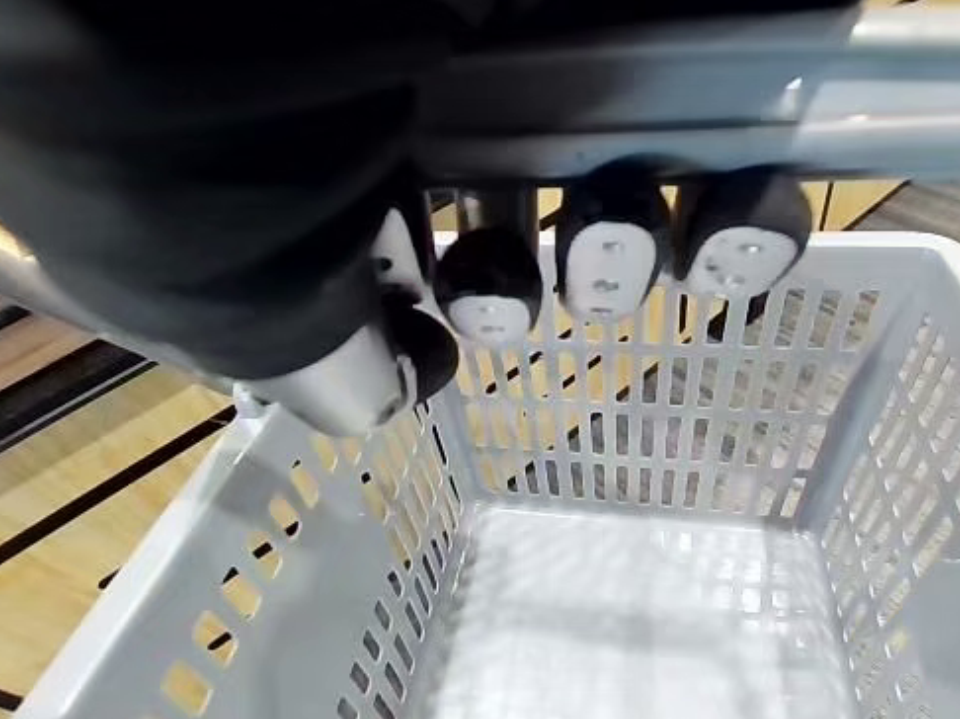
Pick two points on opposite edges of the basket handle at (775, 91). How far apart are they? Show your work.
Actual size ≈ 1.8 cm
Opposite edges: (774, 18), (776, 164)
Size in pixels = √((776 − 774)² + (164 − 18)²) = 146 px
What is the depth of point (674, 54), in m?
0.066
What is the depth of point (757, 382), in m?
0.299
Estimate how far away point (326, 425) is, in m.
0.094
